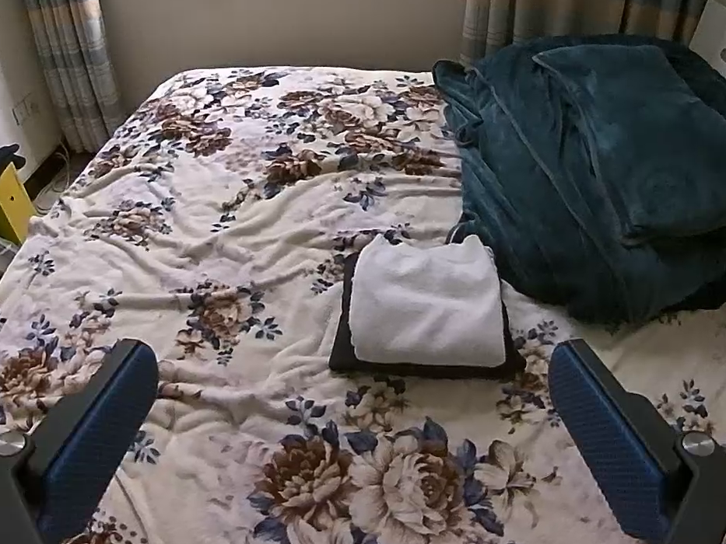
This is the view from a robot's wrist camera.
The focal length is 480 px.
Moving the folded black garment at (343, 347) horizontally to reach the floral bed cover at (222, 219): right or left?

Left

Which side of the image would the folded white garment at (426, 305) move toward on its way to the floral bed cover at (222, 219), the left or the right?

Left

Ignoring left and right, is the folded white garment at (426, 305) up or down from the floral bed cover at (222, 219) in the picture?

Down

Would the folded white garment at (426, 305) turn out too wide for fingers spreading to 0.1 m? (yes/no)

Yes

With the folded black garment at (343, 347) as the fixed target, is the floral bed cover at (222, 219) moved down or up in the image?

Down

